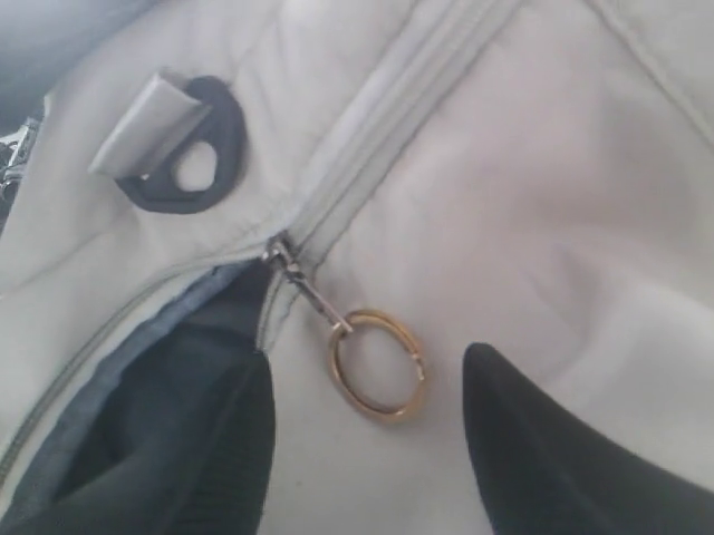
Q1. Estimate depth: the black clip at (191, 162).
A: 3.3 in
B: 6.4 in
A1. B

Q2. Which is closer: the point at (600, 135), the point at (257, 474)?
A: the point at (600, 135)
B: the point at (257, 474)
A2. B

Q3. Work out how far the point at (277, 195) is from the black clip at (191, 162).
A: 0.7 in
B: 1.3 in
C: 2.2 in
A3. B

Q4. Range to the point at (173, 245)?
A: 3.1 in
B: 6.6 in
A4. B

